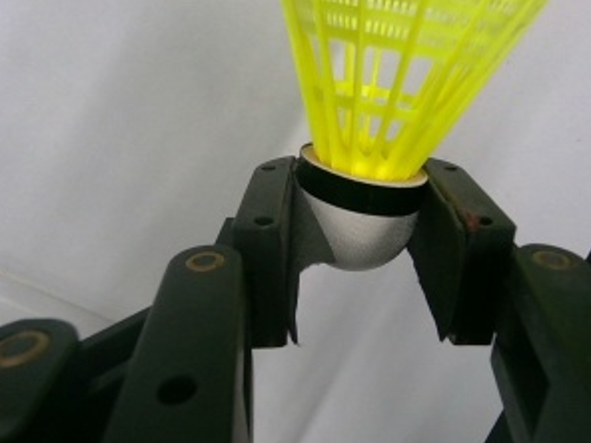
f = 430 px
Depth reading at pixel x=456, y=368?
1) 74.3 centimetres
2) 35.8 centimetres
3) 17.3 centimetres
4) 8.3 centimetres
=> 3
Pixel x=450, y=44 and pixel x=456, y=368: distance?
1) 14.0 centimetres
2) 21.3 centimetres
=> 1
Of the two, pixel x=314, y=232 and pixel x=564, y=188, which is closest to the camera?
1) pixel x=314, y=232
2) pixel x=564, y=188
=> 1
